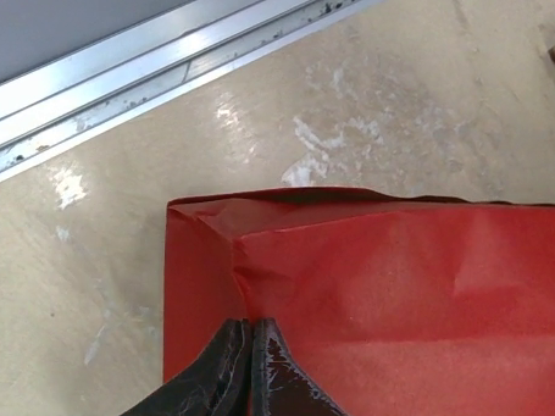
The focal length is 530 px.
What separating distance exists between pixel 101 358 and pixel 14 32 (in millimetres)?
143

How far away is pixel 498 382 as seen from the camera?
0.184m

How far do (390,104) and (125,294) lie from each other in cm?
15.3

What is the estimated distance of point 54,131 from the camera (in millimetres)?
238

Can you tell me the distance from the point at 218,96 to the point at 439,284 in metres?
0.123

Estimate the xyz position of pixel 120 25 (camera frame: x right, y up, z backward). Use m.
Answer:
(-0.073, 0.085, -0.250)

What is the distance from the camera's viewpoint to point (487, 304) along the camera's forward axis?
0.185 metres

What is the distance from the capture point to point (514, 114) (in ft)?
0.924

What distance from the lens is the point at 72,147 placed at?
0.705ft

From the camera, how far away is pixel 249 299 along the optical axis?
6.25 inches

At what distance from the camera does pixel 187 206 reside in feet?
0.706

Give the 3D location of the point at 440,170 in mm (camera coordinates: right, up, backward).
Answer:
(83, 19, -267)

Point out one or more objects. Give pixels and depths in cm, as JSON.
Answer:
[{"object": "red paper", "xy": [487, 334], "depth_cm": 18.4}]

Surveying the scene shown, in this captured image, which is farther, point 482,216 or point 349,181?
point 349,181

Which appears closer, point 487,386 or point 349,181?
point 487,386

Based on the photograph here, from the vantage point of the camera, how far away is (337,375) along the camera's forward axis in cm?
16.9

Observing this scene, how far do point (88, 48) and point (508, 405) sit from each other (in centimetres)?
23.2
